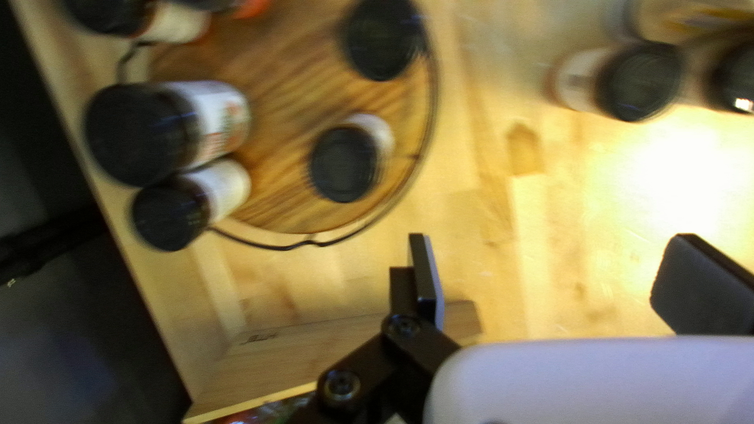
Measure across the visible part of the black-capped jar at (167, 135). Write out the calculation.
Real size ≈ 5.3 cm
Edges: (165, 82), (170, 174)
Apparent size = √((170 − 165)² + (174 − 82)²) = 92 px
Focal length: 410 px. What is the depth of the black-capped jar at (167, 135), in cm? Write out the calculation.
Distance = focal length × real size ÷ apparent size = 410 × 5.3 ÷ 92 = 23.6 cm
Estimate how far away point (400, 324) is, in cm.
10.6
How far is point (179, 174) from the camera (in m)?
0.261
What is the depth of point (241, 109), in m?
0.299
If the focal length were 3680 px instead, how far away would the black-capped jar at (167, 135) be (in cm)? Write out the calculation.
Distance = focal length × real size ÷ apparent size = 3680 × 5.3 ÷ 92 = 212.0 cm
